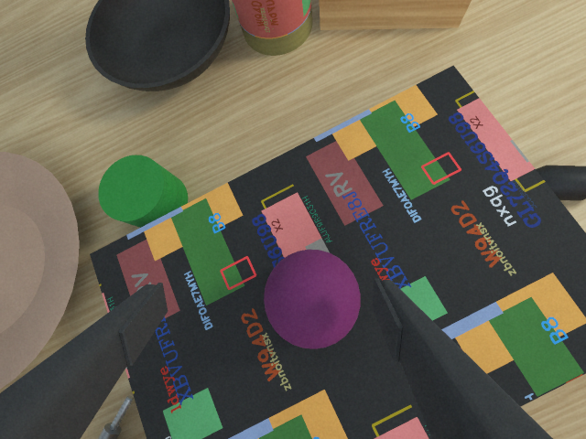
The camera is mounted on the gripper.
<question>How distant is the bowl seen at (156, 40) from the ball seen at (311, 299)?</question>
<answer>8.9 inches</answer>
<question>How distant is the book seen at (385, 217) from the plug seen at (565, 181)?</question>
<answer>3.7 inches</answer>
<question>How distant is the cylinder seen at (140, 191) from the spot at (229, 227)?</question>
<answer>2.2 inches</answer>
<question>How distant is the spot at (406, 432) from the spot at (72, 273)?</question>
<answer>7.6 inches</answer>
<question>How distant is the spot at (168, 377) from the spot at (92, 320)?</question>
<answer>3.0 inches</answer>
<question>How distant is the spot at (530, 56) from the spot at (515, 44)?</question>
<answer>0.5 inches</answer>
